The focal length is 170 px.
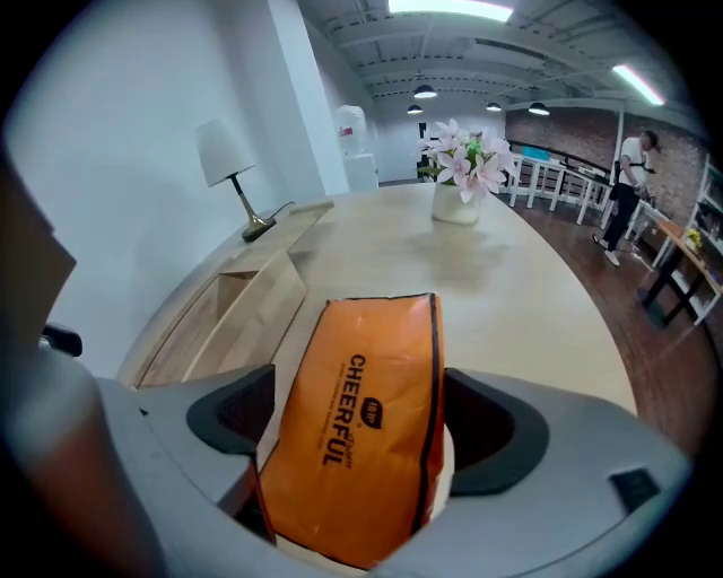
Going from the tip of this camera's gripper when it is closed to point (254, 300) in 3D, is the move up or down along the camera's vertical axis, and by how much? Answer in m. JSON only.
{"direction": "up", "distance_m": 0.039}

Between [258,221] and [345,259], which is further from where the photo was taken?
[258,221]

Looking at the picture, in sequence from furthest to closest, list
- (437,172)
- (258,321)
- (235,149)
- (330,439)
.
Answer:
(235,149), (437,172), (258,321), (330,439)

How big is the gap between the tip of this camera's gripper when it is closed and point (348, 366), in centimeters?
2.3

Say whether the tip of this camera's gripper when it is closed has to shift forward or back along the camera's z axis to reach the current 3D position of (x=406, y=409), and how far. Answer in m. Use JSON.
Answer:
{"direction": "back", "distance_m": 0.040}

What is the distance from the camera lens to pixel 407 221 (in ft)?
1.18

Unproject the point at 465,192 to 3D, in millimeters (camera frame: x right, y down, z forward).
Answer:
(180, -160, 241)

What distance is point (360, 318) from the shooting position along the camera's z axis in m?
0.11

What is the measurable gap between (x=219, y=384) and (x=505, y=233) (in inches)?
17.08

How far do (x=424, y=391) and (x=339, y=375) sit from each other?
43mm

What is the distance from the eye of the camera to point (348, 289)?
241 millimetres

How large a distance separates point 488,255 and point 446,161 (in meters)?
0.17

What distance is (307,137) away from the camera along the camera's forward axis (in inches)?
29.70

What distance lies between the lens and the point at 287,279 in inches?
8.17

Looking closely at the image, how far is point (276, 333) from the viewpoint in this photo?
18.5 centimetres

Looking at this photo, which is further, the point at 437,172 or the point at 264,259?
the point at 437,172

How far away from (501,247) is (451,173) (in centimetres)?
15.4

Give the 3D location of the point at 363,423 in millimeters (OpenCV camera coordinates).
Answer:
(2, 62, 65)

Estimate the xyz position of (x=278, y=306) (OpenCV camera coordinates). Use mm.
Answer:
(-97, 24, 191)

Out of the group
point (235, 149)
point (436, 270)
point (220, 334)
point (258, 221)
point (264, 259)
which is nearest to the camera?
point (220, 334)

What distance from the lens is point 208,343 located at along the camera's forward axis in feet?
0.35

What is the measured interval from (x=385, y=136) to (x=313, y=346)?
562.8cm

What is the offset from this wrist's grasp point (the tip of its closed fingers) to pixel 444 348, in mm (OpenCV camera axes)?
(91, 8, 47)

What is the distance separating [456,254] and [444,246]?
0.03 meters

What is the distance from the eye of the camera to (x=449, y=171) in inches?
9.52

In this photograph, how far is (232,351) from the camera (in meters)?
0.13

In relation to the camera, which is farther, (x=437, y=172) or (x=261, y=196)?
(x=261, y=196)
